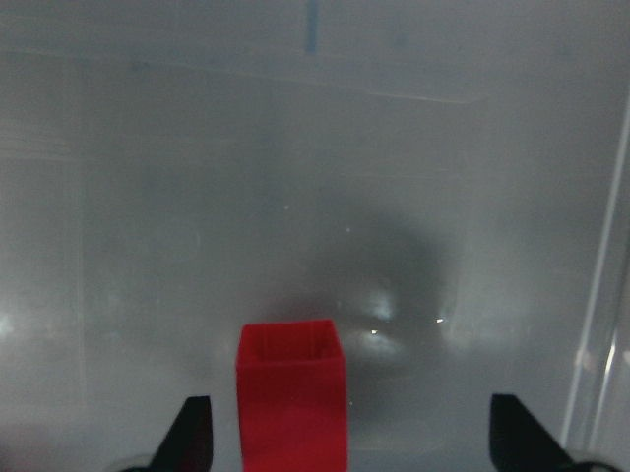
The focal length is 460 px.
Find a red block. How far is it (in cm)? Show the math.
Position in the image: (289, 363)
Edge pixels: (238, 398), (345, 395)
Size in the image = sqrt((345 - 238)^2 + (398 - 395)^2) = 107 px
True size ≈ 3.0 cm
Depth = focal length * true size / size in the image = 460 * 3.0 / 107 = 12.9 cm
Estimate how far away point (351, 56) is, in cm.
14.9
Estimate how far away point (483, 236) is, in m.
0.165
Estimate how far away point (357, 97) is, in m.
0.152
